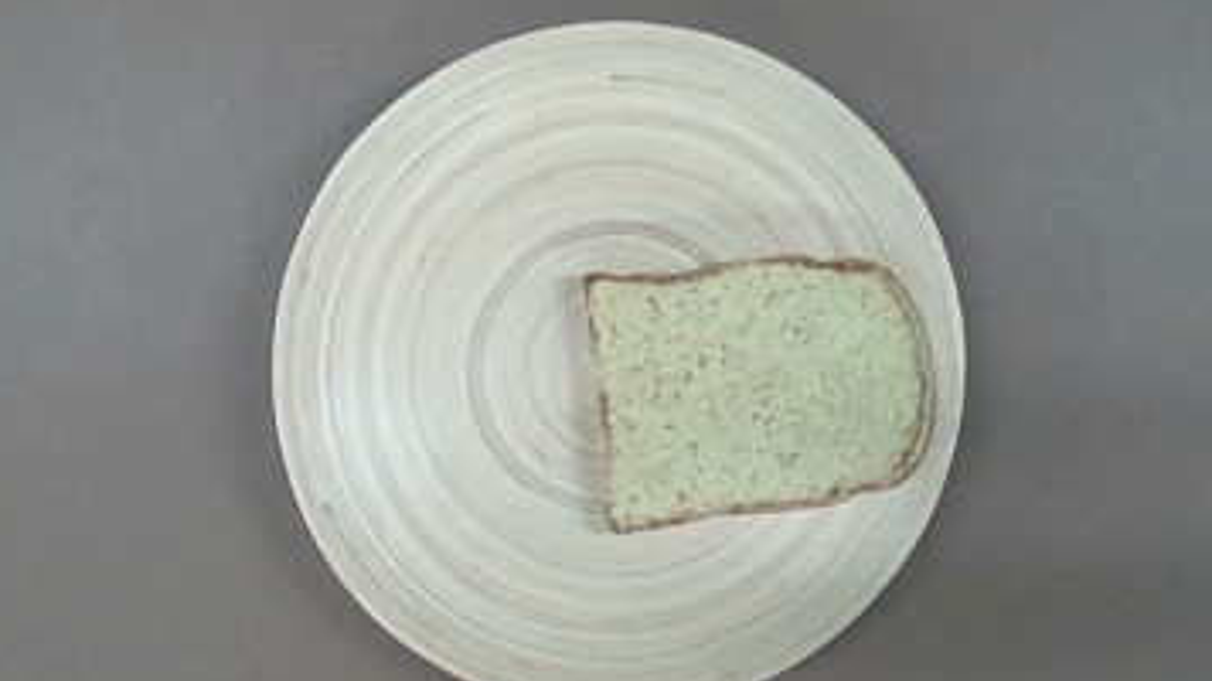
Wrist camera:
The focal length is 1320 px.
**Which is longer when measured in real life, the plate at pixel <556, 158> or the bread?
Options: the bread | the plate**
the plate

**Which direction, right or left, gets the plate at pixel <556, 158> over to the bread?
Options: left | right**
right

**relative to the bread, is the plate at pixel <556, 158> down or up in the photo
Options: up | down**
up

